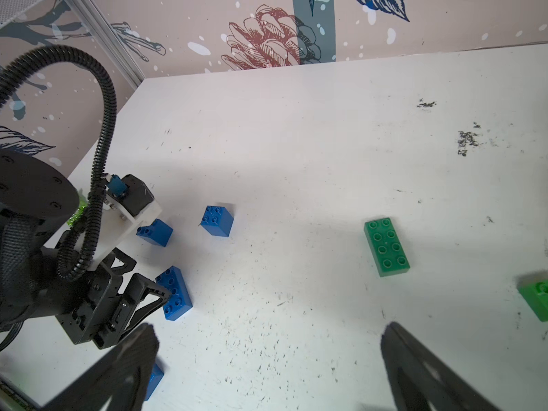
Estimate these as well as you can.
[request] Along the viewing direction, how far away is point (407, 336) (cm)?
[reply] about 8.5 centimetres
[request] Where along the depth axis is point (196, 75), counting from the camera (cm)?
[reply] about 65.6 centimetres
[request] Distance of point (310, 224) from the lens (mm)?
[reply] about 348 millimetres
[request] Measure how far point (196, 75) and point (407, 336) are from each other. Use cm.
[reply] about 74.5 centimetres
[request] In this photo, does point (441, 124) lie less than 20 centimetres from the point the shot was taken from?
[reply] nope
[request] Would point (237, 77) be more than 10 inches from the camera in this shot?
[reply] yep
